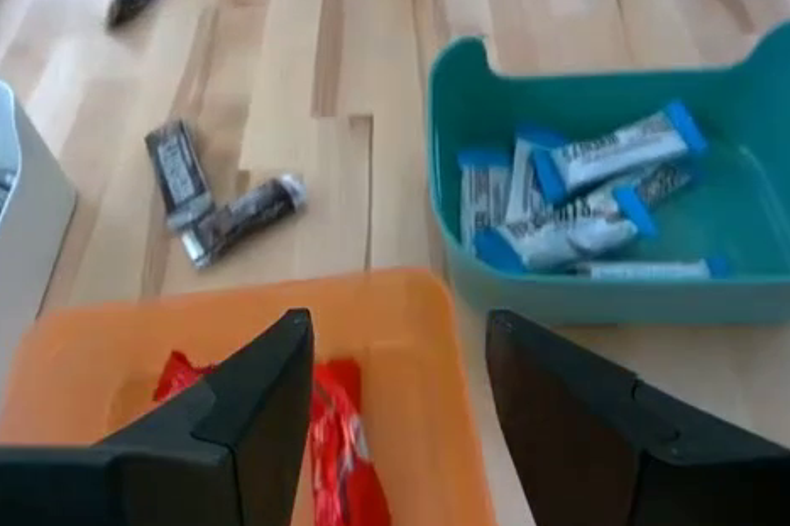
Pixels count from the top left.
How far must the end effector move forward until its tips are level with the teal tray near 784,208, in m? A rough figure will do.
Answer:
Approximately 0.18 m.
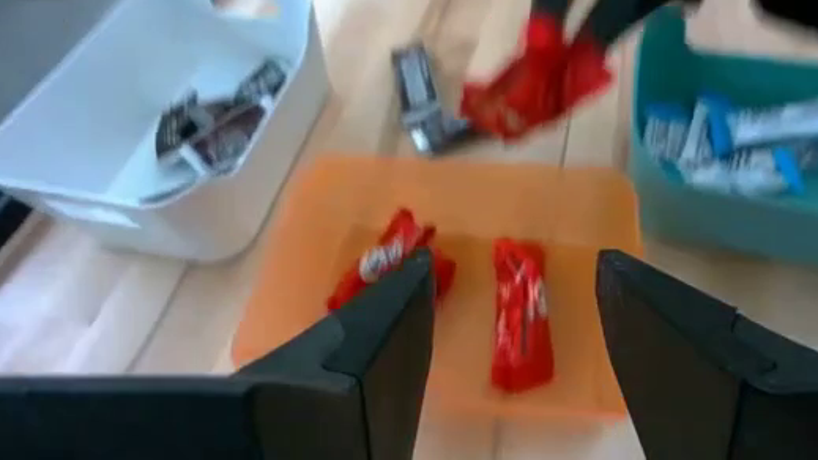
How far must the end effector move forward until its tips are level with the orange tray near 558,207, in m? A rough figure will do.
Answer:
Approximately 0.18 m.
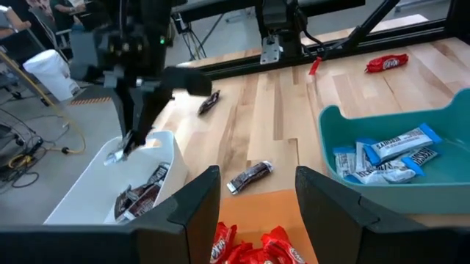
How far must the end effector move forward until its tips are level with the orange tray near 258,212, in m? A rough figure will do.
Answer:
Approximately 0.14 m.
